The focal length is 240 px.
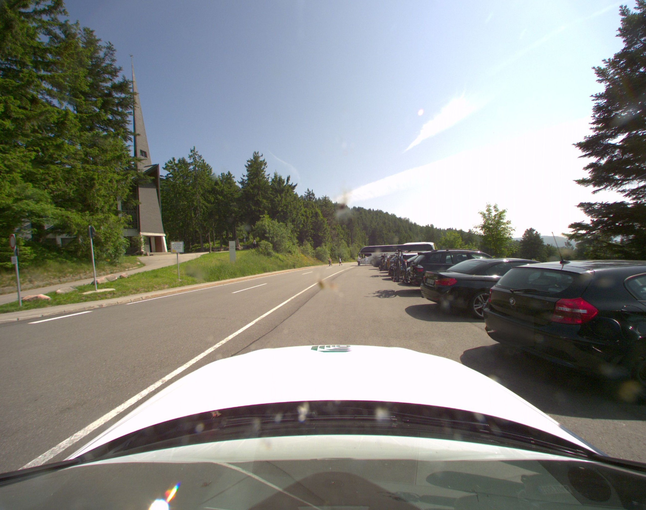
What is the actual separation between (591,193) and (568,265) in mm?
10676

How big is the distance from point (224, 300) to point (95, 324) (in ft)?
12.1

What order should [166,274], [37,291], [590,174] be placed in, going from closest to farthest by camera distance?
[590,174] → [37,291] → [166,274]

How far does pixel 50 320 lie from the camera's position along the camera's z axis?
7.14 metres

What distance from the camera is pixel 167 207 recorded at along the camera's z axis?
52058mm

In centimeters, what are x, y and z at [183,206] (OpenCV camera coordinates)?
(-3134, -1024, 5268)

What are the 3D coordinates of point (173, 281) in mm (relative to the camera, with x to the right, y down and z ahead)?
(-10473, 1847, 16453)

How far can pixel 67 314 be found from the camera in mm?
8015

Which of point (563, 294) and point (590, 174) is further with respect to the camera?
point (590, 174)

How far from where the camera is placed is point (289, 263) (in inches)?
1588

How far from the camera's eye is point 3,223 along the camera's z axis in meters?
13.5

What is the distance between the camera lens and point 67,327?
241 inches

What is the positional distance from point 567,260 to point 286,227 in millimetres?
41538

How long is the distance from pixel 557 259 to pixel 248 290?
1110 centimetres

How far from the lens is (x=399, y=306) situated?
6.80 meters

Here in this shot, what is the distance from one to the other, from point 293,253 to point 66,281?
114 feet

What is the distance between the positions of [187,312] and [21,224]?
16344 mm

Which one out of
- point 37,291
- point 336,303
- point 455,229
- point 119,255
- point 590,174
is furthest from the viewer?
point 455,229

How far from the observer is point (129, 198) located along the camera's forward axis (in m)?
24.5

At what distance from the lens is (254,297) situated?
975 centimetres

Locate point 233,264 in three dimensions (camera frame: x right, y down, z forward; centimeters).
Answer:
(-1041, 119, 2690)

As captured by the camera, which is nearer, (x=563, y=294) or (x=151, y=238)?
(x=563, y=294)

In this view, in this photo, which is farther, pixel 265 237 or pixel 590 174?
pixel 265 237
